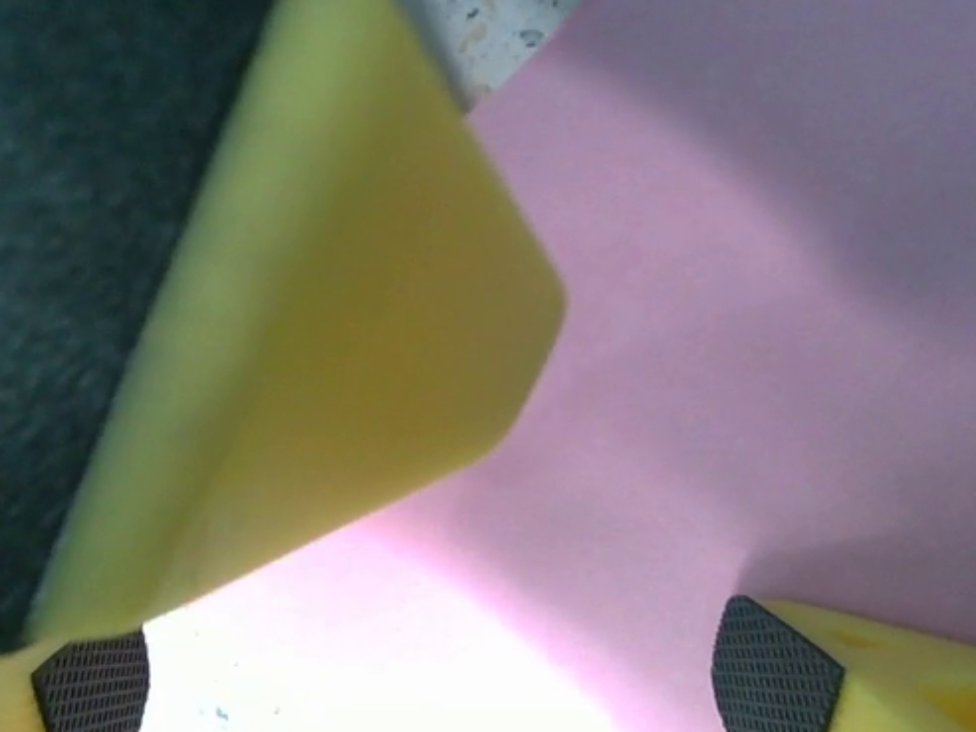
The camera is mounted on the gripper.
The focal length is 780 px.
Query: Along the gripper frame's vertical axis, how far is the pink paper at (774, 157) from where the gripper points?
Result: The gripper should go 0.053 metres up.
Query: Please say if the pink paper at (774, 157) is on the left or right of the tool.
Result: Easy: right.
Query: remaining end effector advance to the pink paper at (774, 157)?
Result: Close to 0.019 metres.
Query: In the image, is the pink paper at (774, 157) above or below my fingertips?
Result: The pink paper at (774, 157) appears above the fingertips in the image.
